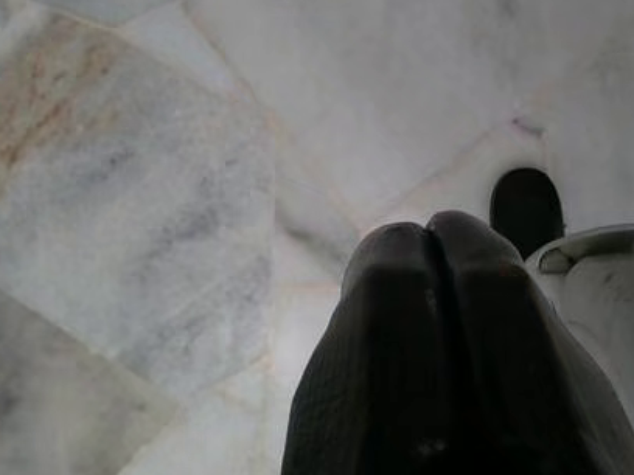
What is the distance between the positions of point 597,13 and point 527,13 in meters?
0.07

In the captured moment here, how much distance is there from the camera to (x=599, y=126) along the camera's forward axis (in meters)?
0.59

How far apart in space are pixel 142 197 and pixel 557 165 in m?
0.44

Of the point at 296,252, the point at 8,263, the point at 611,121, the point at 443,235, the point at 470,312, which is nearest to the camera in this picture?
the point at 470,312

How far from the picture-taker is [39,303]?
75.7 centimetres

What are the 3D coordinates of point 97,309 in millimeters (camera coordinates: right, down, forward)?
(-245, 80, 741)

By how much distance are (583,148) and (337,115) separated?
0.25 metres

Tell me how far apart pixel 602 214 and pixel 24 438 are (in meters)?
0.69

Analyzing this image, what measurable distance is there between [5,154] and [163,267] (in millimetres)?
228

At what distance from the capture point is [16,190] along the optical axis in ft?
2.46

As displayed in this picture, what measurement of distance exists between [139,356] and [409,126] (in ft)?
1.29

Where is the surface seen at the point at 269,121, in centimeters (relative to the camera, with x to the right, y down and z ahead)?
(-4.9, -12.3, 67.1)

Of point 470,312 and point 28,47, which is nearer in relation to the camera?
point 470,312

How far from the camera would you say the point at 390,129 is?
64.1cm

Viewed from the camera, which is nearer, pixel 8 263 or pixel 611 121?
pixel 611 121

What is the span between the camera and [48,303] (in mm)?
755

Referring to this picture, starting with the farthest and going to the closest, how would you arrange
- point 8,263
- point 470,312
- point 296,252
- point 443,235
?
point 8,263 > point 296,252 > point 443,235 > point 470,312

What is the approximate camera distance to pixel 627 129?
1.924 feet

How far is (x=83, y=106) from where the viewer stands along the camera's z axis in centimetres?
71.9

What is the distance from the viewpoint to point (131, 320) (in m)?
0.73

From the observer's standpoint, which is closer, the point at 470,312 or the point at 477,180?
the point at 470,312

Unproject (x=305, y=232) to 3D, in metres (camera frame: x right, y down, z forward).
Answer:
(-0.011, -0.006, 0.675)

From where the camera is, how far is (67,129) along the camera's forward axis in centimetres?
72.7
